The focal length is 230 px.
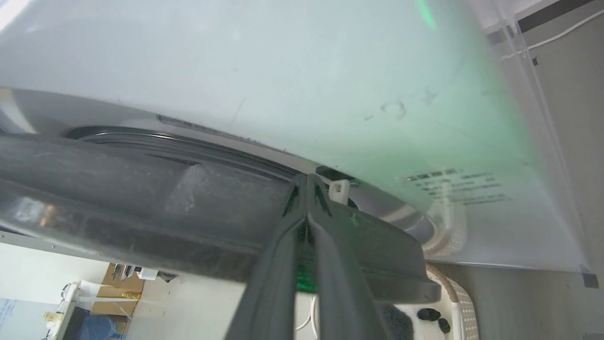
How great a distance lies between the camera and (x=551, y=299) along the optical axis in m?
0.354

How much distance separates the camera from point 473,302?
0.429 meters

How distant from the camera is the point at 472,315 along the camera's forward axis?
0.390 m

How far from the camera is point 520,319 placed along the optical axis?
0.376 metres

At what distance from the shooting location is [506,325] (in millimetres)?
387

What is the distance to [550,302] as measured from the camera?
1.163ft
